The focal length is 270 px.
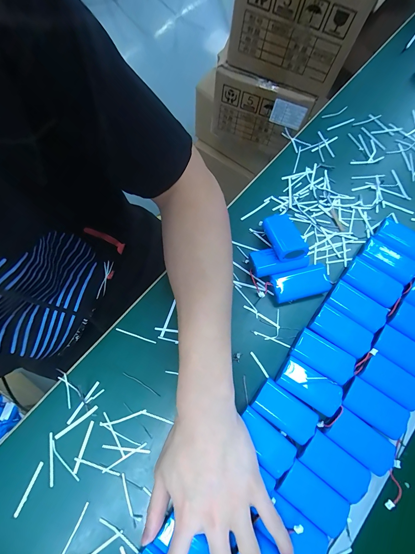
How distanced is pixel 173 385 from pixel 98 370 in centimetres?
8.7

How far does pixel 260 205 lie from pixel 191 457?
31.3cm

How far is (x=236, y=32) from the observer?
0.526 metres

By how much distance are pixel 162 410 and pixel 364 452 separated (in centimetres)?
21.8

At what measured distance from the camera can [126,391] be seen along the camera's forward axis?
0.296 meters

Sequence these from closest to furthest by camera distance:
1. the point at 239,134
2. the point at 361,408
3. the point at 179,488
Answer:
the point at 179,488, the point at 361,408, the point at 239,134

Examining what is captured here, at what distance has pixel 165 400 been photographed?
0.291m

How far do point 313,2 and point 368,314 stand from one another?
1.599 feet

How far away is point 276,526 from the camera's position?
0.730 ft

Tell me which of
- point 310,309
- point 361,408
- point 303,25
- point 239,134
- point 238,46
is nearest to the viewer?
point 361,408

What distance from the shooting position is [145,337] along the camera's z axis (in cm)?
31.7

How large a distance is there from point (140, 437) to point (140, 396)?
0.042 metres

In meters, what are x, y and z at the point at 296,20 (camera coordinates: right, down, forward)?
(0.147, -0.414, 0.470)

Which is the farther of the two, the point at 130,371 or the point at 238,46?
the point at 238,46

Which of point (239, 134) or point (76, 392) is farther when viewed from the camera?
point (239, 134)

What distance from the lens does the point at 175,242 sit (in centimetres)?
29.1

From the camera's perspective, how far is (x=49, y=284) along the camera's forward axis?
0.343 metres

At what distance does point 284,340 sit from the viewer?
0.315 metres

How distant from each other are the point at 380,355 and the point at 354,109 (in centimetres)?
38.3

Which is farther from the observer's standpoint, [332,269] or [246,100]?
[246,100]

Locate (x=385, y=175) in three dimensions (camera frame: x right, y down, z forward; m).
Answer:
(0.258, -0.143, 0.392)

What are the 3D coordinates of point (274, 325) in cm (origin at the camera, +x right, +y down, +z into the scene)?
(8.2, 6.2, 32.1)

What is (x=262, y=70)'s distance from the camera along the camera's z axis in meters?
0.558
